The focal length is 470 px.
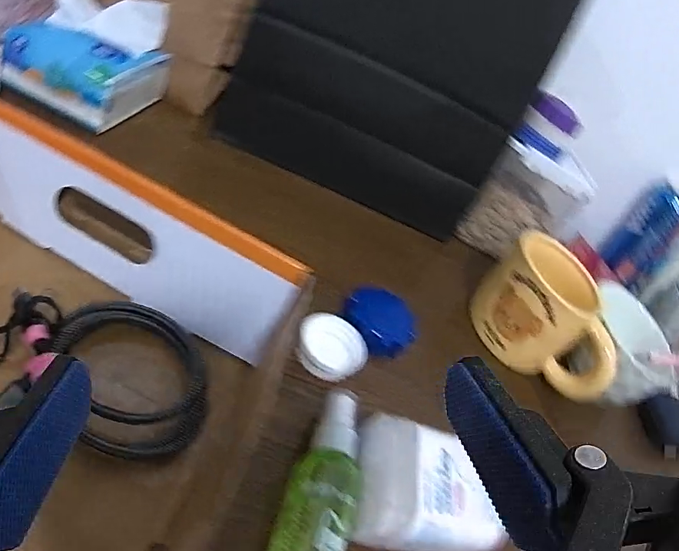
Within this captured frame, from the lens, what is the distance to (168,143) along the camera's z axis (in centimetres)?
37.7

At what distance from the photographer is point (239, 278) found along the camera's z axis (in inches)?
9.25

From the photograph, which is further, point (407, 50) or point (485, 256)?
point (485, 256)

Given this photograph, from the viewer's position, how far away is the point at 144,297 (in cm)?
24.8

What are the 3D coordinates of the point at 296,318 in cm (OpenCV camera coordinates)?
(-1.9, 1.9, 21.3)

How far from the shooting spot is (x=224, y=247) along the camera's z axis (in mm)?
228

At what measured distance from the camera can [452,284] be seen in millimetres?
413

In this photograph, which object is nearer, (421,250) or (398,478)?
(398,478)

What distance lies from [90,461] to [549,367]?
0.341 metres

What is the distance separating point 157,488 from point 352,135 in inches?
12.53

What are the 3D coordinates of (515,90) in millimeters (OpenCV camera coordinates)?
(154, -150, 358)

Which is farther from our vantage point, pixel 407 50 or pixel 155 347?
pixel 407 50

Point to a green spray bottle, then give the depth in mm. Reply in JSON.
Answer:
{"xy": [314, 519], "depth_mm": 187}

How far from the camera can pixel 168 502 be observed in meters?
0.188

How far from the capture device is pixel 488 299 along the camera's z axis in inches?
14.72

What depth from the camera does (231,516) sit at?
199 mm

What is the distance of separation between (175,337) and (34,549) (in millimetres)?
132

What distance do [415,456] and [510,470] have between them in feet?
0.463
